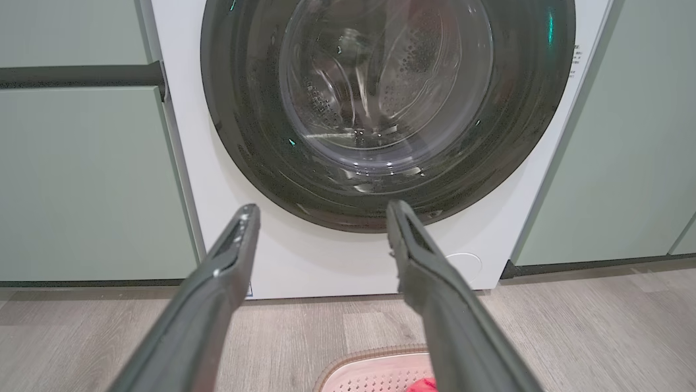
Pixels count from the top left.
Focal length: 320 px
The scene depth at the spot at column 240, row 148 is 45.7cm.
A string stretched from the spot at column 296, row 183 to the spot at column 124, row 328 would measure 49.8cm.
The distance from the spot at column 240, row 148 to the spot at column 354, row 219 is 21.6cm.
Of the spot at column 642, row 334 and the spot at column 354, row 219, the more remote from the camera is the spot at column 642, row 334.
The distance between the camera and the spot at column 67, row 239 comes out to 55.9cm.
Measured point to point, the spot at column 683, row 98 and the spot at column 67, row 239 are 113.3cm apart.
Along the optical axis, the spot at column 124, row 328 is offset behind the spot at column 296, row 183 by 14.4cm.
